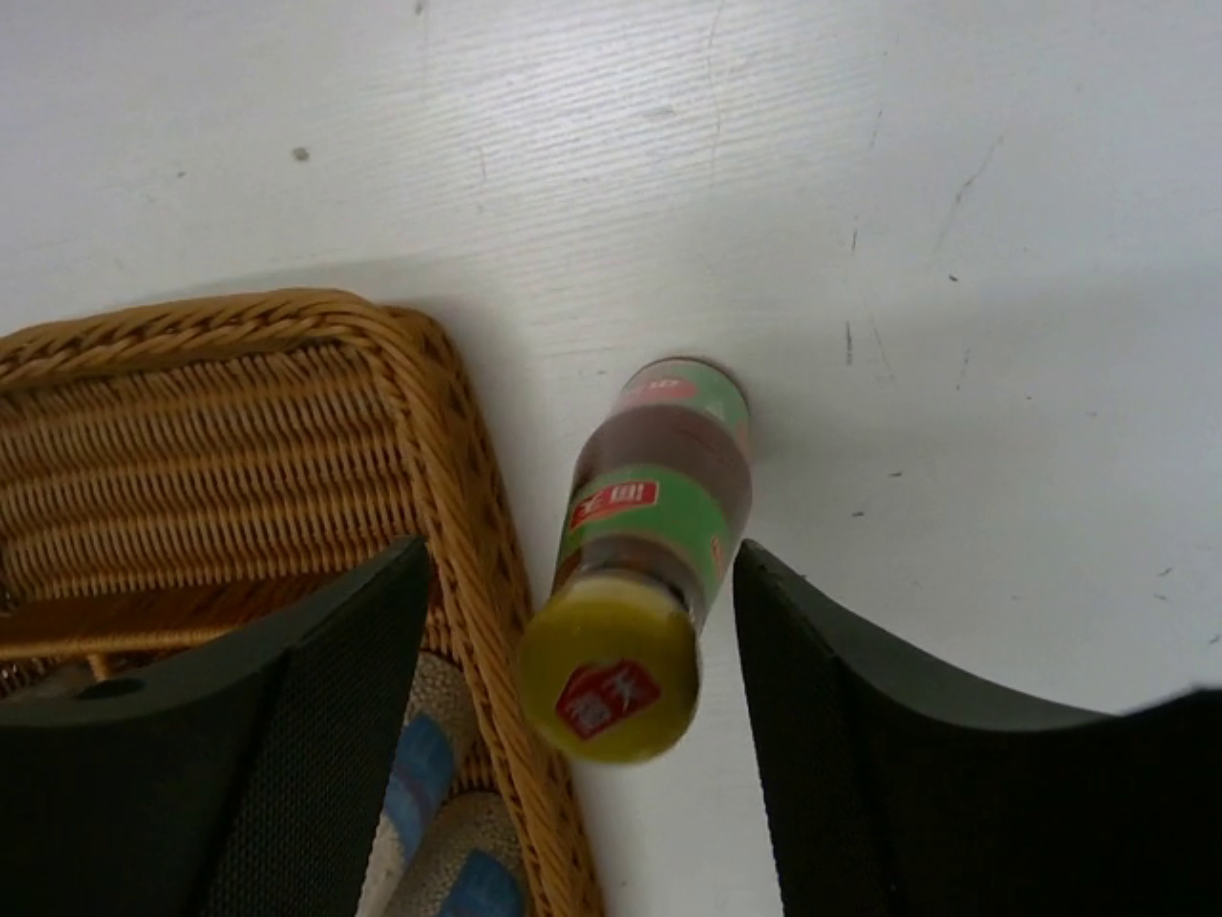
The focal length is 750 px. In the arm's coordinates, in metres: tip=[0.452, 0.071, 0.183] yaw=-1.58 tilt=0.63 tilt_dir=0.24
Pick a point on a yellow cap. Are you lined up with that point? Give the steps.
Yellow cap: pixel (608, 669)
Going straight down, the gripper lands at: (579, 552)
Error right in the image ≈ 0.011 m
Error up in the image ≈ -0.009 m
Image right, in the arm's axes = (cos(yaw), sin(yaw)) = (cos(-1.58), sin(-1.58)) = (-0.009, -1.000)
Image up, in the arm's axes = (-sin(yaw), cos(yaw)) = (1.000, -0.009)
Move = error right × image right + error up × image up = 0.011 × (-0.009, -1.000) + (-0.009) × (1.000, -0.009) = (-0.009, -0.011) m
Target = tip + move = (0.452, 0.071) + (-0.009, -0.011) = (0.443, 0.060) m
Length of the move = √((-0.009)² + (-0.011)²) = 0.014 m
Lined up (within 0.02 m)? 0.014 < 0.02, so yes
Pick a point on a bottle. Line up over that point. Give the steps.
Bottle: pixel (659, 497)
Going straight down, the gripper lands at: (579, 552)
Error right in the image ≈ 0.014 m
Error up in the image ≈ 0.007 m
Image right, in the arm's axes = (cos(yaw), sin(yaw)) = (cos(-1.58), sin(-1.58)) = (-0.009, -1.000)
Image up, in the arm's axes = (-sin(yaw), cos(yaw)) = (1.000, -0.009)
Move = error right × image right + error up × image up = 0.014 × (-0.009, -1.000) + 0.007 × (1.000, -0.009) = (0.007, -0.014) m
Target = tip + move = (0.452, 0.071) + (0.007, -0.014) = (0.459, 0.057) m
Length of the move = √(0.007² + (-0.014)²) = 0.016 m
Already lined up (within 0.02 m)? 0.016 < 0.02, so yes
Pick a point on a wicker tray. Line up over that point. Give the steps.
Wicker tray: pixel (260, 434)
Going straight down, the gripper lands at: (579, 552)
Error right in the image ≈ -0.183 m
Error up in the image ≈ -0.021 m, after correcting for the viewing angle (in raw pixels, the point is above the landing spot)
Image right, in the arm's axes = (cos(yaw), sin(yaw)) = (cos(-1.58), sin(-1.58)) = (-0.009, -1.000)
Image up, in the arm's axes = (-sin(yaw), cos(yaw)) = (1.000, -0.009)
Move = error right × image right + error up × image up = -0.183 × (-0.009, -1.000) + (-0.021) × (1.000, -0.009) = (-0.019, 0.183) m
Target = tip + move = (0.452, 0.071) + (-0.019, 0.183) = (0.433, 0.254) m
Length of the move = √((-0.019)² + 0.183²) = 0.184 m
Already lined up (within 0.02 m)? 0.184 ≥ 0.02, so no
